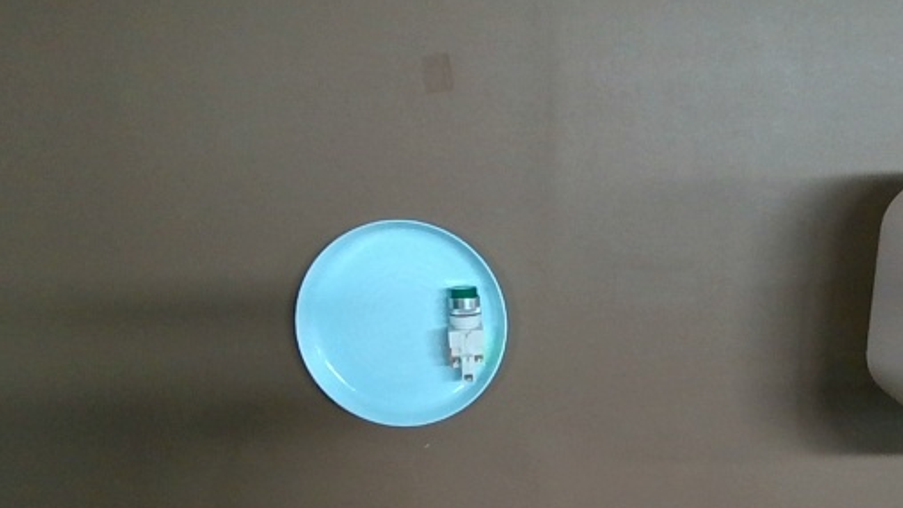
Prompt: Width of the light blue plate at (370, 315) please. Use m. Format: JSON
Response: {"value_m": 0.184}

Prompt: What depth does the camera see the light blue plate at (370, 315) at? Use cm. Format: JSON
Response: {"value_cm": 61.2}

